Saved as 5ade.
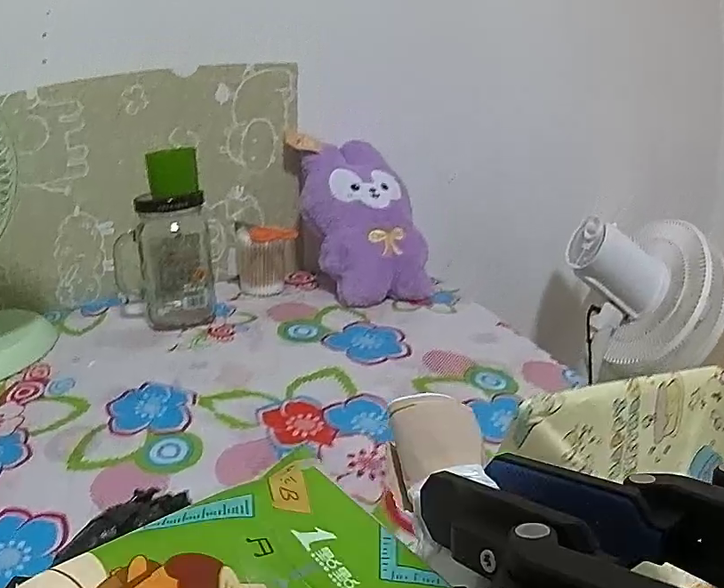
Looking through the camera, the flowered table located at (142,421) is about 0.388 m away.
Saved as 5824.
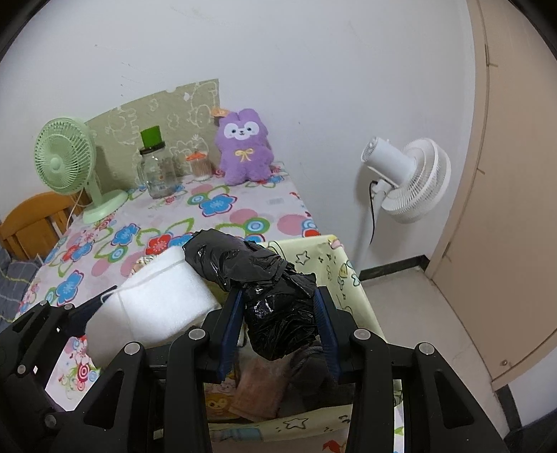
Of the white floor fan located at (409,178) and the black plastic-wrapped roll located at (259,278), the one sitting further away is the white floor fan.
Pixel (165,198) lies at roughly 0.519 m from the camera.
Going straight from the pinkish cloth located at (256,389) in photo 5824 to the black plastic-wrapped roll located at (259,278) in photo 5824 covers 0.105 m.
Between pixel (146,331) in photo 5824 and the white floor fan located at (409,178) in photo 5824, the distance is 0.670 m.
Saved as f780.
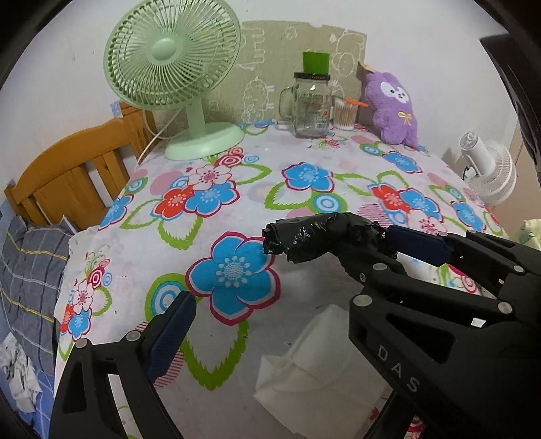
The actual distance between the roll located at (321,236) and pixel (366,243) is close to 0.029 m.
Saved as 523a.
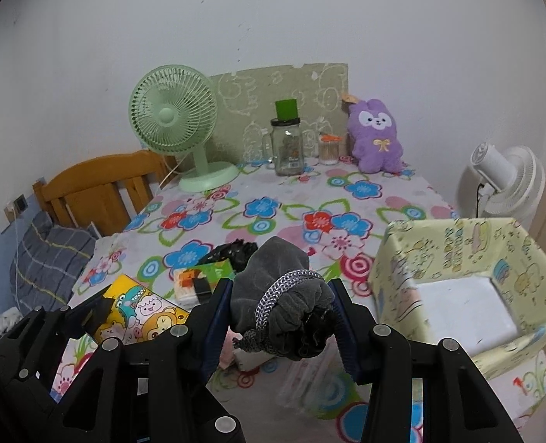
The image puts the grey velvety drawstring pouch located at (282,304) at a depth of 0.089 m.
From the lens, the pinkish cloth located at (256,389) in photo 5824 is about 0.139 m away.
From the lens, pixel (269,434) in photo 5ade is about 0.381 m away.
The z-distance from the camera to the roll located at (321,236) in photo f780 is 0.131 m.
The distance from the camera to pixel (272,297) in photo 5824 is 0.108 m.
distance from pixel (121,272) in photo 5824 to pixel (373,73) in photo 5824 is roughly 0.848 m
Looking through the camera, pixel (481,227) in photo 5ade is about 0.850 m away.
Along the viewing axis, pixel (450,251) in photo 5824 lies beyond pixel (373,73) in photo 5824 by 0.373 m.
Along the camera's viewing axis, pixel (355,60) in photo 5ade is 0.688 m out.
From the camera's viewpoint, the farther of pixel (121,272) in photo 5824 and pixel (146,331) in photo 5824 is pixel (121,272) in photo 5824.
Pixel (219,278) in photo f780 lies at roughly 0.178 m from the camera.
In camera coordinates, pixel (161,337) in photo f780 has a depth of 0.071 m.
